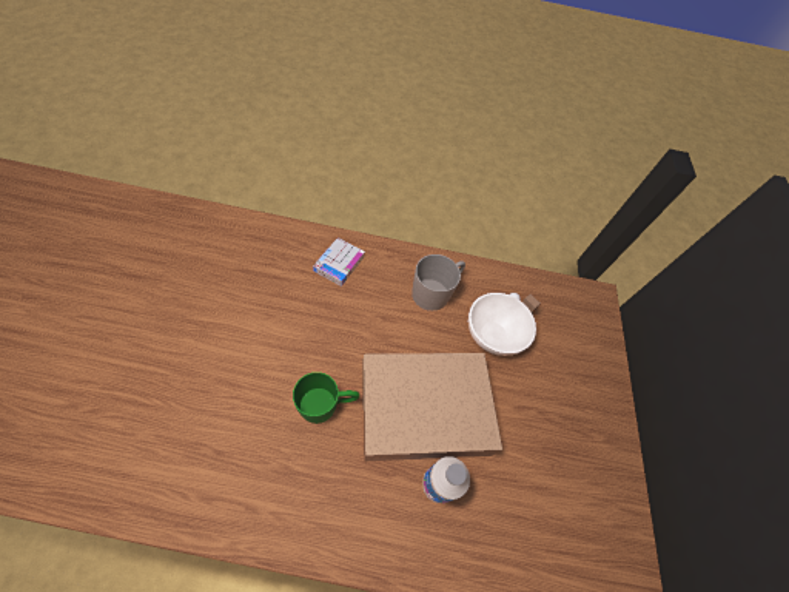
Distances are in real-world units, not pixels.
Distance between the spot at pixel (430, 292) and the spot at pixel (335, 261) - 24 centimeters
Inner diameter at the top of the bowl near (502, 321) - 14 centimeters
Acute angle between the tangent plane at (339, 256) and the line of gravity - 90°
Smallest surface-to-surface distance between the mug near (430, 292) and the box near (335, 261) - 14 centimeters
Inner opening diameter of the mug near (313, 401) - 8 centimeters
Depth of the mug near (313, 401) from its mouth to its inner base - 7 centimeters
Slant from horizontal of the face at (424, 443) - 0°
